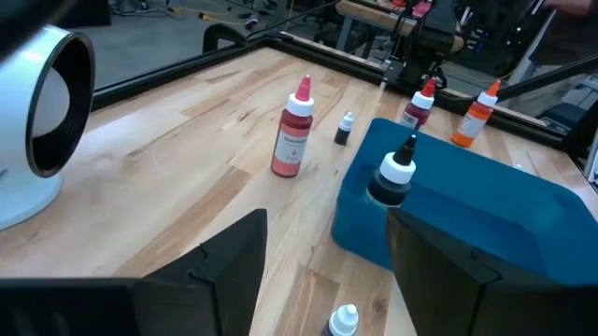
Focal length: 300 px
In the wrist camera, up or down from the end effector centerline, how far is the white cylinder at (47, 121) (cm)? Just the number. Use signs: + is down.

-1.6

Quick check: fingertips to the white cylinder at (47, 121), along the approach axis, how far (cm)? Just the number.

11.5

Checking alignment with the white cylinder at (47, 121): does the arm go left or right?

left

